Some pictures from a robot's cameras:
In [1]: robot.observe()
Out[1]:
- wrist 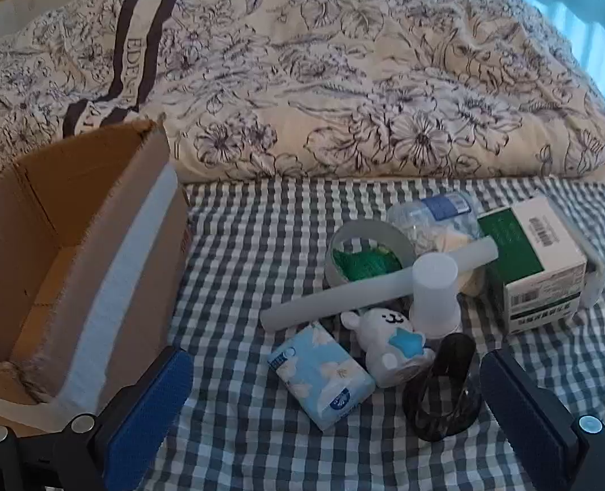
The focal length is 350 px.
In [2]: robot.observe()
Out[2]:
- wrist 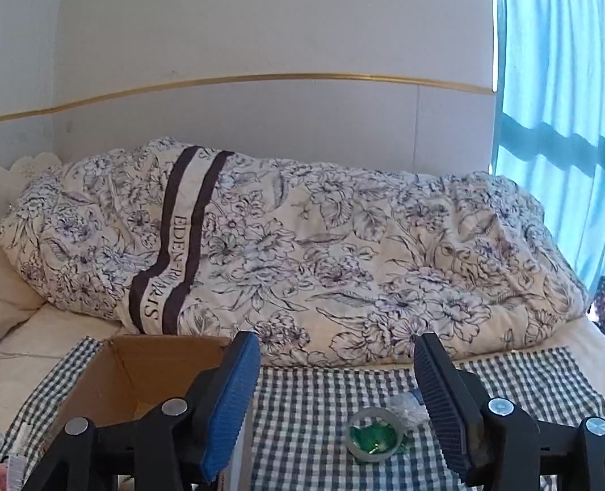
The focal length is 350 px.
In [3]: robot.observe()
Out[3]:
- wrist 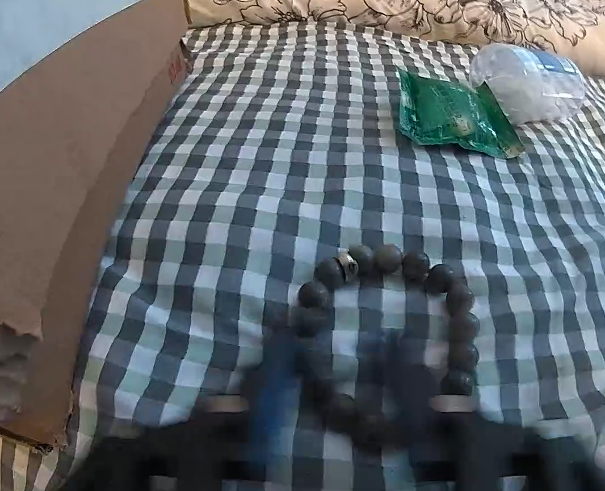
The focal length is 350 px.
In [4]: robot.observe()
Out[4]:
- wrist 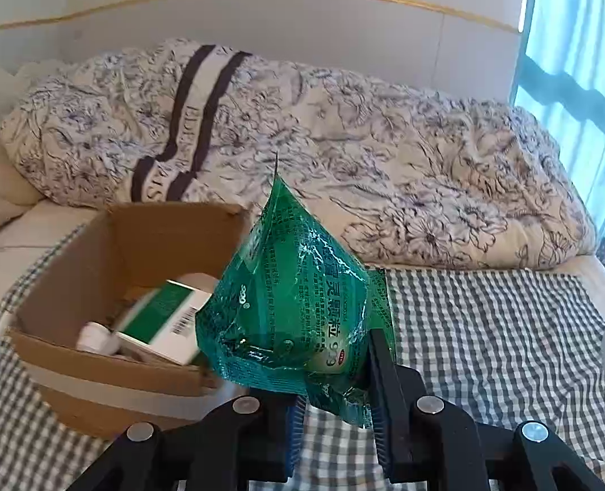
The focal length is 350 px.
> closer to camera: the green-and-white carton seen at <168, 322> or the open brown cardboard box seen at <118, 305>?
the green-and-white carton
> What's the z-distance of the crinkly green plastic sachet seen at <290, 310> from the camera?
approximately 3.5 inches
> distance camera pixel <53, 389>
approximately 10.1 inches
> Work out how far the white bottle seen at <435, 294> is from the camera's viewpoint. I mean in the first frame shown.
approximately 8.8 inches
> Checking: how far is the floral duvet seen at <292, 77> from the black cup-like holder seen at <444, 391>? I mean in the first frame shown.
approximately 20.4 inches
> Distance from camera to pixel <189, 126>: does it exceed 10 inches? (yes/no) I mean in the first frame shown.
yes
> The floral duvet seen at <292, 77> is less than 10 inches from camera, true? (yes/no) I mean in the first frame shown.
no
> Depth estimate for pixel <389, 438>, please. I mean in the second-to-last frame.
approximately 3.7 inches
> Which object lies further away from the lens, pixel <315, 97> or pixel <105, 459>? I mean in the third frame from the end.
pixel <315, 97>
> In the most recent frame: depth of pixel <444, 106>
approximately 31.8 inches
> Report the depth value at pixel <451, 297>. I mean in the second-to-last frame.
approximately 5.0 inches
